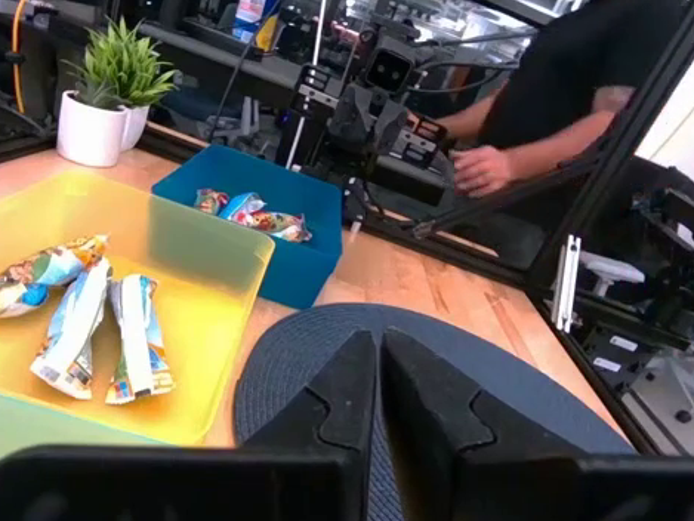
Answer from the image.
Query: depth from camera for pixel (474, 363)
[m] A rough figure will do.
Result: 0.50 metres.
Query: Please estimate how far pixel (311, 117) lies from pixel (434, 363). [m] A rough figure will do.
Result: 0.52 metres.
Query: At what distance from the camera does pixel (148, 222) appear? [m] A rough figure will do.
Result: 0.42 metres.
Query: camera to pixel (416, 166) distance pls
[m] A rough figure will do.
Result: 0.61 metres.
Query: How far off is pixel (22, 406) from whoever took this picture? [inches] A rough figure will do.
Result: 7 inches.
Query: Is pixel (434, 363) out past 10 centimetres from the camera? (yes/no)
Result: No.
